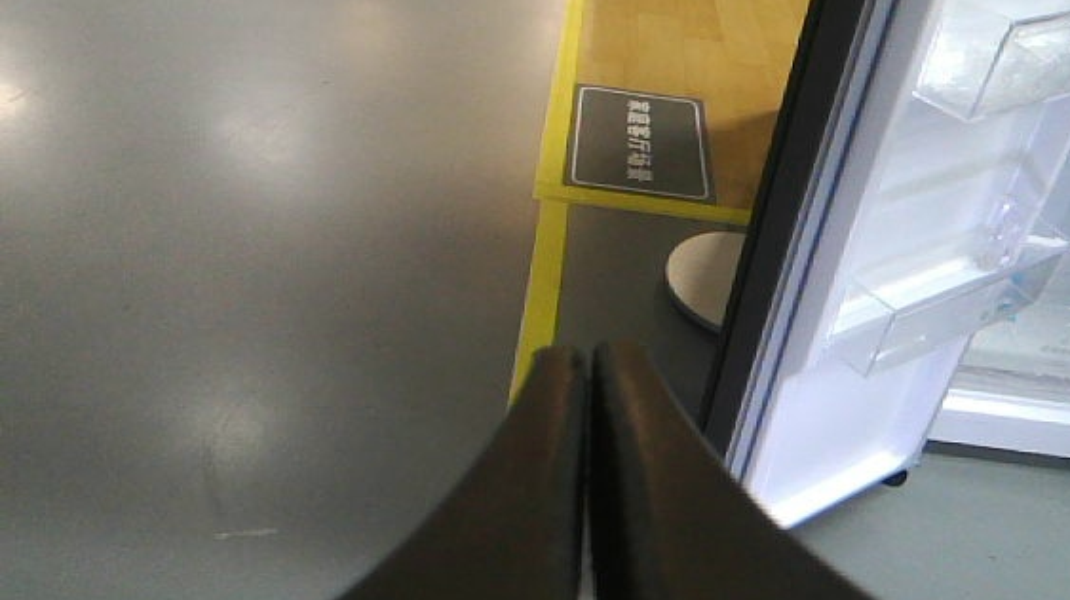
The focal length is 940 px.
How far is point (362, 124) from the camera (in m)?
1.951
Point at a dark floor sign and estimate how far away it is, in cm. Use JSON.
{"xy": [635, 143], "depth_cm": 200.4}
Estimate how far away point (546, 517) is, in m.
0.078
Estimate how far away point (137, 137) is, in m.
1.818
